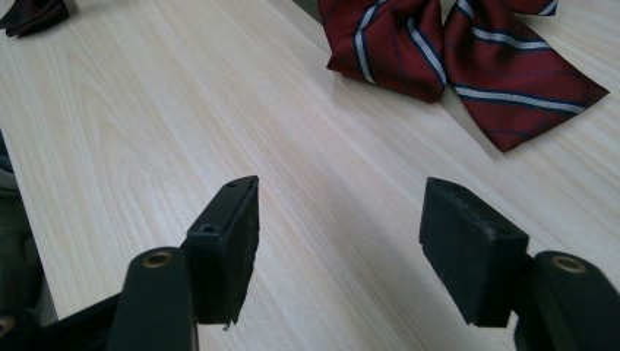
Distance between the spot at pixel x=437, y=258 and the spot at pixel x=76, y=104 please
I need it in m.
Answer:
Approx. 0.261 meters.
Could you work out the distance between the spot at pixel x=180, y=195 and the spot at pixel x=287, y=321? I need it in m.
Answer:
Approx. 0.095 meters.
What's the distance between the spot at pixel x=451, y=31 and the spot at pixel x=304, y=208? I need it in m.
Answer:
Approx. 0.121 meters.
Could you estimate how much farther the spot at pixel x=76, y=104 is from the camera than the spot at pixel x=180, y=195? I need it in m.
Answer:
Approx. 0.042 meters.
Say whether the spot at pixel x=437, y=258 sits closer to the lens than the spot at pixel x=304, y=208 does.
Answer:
Yes.
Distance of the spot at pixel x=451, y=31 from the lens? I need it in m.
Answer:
Approx. 0.165 meters.
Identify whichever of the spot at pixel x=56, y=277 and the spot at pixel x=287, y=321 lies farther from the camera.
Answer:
The spot at pixel x=56, y=277.
